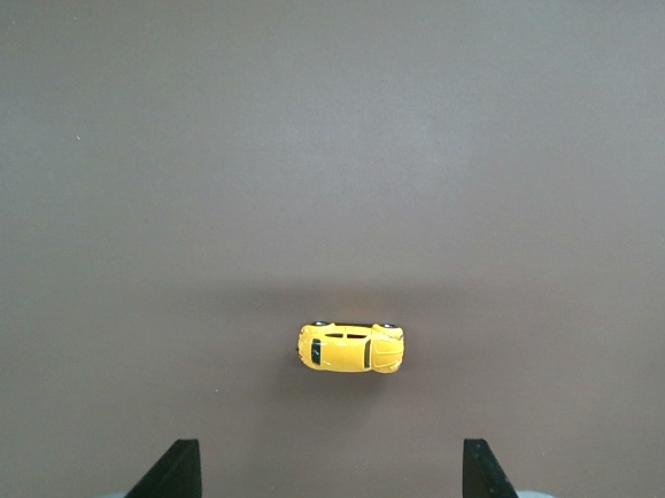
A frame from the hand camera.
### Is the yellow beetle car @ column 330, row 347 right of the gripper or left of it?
left

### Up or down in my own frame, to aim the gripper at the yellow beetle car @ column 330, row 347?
down

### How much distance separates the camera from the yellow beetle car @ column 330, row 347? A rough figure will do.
about 423 mm

